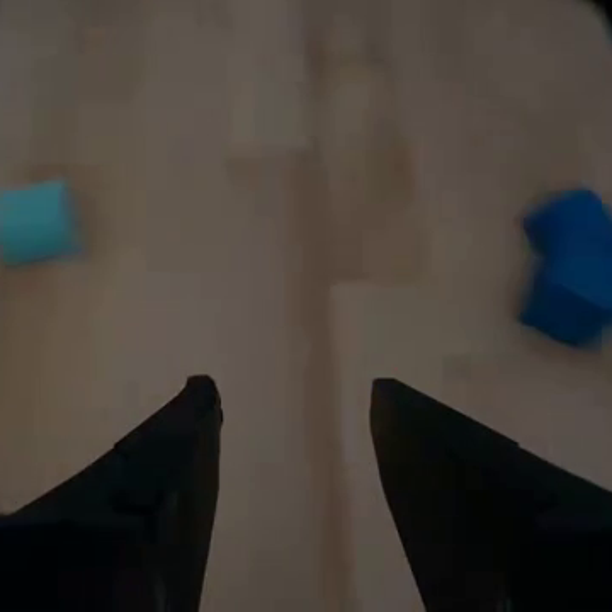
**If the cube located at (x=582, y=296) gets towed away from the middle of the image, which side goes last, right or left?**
left

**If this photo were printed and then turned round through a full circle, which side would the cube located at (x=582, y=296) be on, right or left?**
right

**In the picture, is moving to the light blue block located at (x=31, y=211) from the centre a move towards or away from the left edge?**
towards

